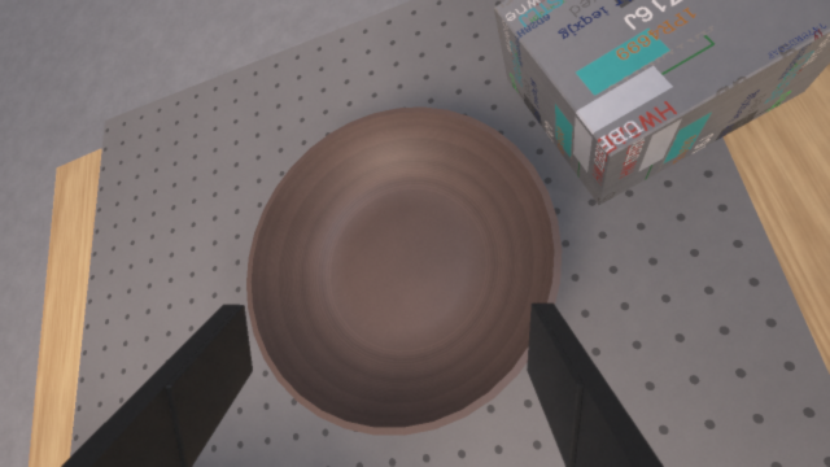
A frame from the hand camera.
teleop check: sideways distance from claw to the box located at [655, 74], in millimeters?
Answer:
Right: 97 millimeters
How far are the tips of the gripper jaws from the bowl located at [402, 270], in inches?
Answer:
Approx. 3.9 inches
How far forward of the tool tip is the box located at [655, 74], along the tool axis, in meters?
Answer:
Approx. 0.060 meters
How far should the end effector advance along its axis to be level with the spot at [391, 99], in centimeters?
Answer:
Approx. 16.3 centimeters
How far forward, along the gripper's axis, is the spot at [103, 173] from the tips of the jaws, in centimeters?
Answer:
Approx. 21.0 centimeters
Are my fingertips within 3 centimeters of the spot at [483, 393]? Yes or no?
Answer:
No
